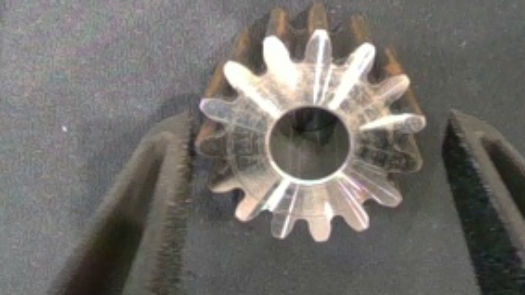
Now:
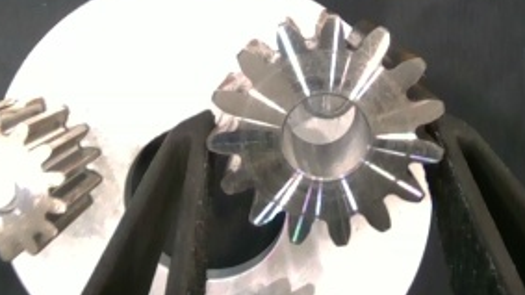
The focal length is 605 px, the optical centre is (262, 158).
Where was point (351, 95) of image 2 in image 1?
moved
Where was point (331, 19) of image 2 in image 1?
moved
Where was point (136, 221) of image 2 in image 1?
on the gripper
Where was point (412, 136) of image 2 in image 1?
moved
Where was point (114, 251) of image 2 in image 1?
on the gripper
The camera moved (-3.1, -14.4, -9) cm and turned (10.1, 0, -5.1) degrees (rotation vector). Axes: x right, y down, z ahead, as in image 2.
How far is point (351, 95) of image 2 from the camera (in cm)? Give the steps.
In image 1: it moved, so can't triangulate
Depth by eye ~ 10.4 cm
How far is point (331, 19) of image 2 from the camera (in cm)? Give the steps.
In image 1: it moved, so can't triangulate
Depth by eye ~ 10.3 cm
